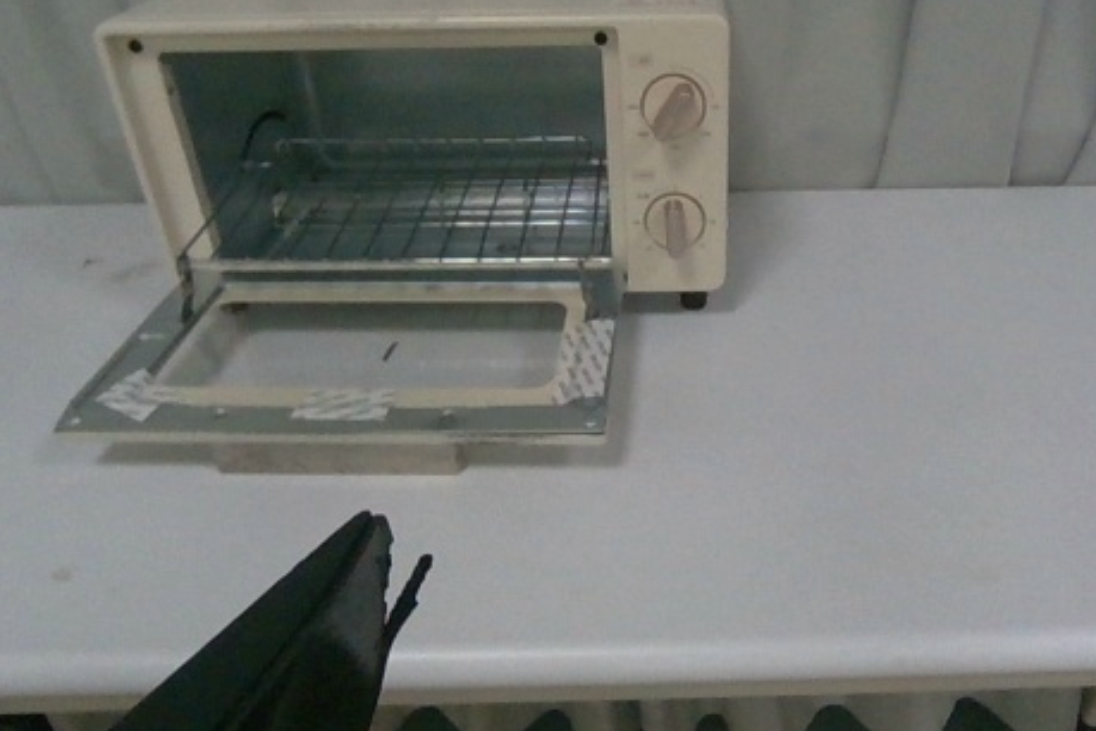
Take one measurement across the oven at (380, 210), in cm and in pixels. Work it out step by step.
Physical span ≈ 34.6 cm
Edge pixels: (154, 210), (724, 210)
Apparent span = 724 - 154 = 570 px
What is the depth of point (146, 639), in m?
0.414
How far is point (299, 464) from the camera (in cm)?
50.2
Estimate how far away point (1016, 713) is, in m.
0.939
